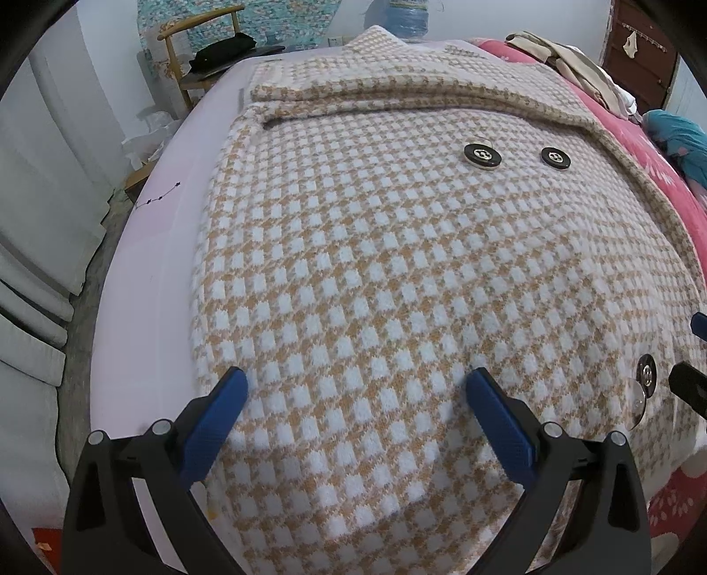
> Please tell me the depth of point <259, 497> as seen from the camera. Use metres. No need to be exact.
0.08 meters
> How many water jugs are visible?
One.
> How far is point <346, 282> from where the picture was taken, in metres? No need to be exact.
0.12 meters
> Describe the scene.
A tan-and-white patterned garment with dark buttons is spread out on a bed with a pale sheet. Gripper fingers with blue pads reach in from the bottom and right edges. A wooden chair and a blue water jug are in the background.
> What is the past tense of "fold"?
The past tense of "fold" is "folded".
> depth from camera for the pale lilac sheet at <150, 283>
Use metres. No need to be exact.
0.14 meters
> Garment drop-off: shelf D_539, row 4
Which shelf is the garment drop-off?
Shelf D_539.
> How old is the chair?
Can't tell from the photo.
